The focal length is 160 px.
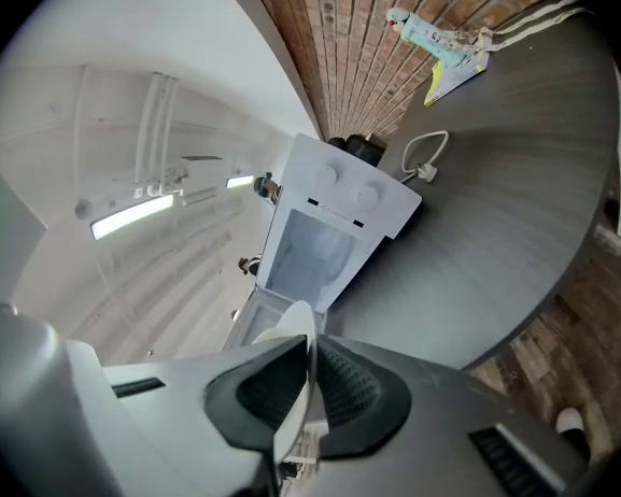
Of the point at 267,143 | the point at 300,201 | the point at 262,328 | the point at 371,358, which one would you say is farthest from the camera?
the point at 267,143

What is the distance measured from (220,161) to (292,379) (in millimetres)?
3314

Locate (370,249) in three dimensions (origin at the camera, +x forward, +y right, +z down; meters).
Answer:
(0.351, 0.135, 0.001)

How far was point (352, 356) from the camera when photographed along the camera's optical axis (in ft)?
0.228

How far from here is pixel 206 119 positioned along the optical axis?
197.8 cm

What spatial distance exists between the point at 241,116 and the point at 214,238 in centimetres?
346.4

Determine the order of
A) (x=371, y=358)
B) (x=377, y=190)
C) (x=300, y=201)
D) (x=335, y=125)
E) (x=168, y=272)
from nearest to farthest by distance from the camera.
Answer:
1. (x=371, y=358)
2. (x=377, y=190)
3. (x=300, y=201)
4. (x=335, y=125)
5. (x=168, y=272)

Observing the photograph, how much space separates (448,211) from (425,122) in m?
0.360

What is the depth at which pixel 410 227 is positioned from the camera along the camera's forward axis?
28.3 cm

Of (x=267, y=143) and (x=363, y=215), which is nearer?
(x=363, y=215)

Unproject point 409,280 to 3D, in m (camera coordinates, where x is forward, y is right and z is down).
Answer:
(0.229, 0.156, 0.049)

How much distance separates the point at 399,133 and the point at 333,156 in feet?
1.769

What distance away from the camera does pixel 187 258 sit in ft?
12.174

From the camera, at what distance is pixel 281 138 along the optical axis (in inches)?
165.97

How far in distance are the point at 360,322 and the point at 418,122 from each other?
2.036 feet

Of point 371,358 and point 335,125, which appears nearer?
point 371,358

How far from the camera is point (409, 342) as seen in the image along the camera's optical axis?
0.562ft

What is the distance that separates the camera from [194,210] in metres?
3.252

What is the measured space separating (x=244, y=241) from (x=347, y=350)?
18.888ft

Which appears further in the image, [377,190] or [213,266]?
[213,266]

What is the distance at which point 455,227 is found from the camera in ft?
0.579

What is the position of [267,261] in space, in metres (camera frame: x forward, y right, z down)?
(0.427, -0.116, 0.036)

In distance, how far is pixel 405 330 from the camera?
18.9 cm
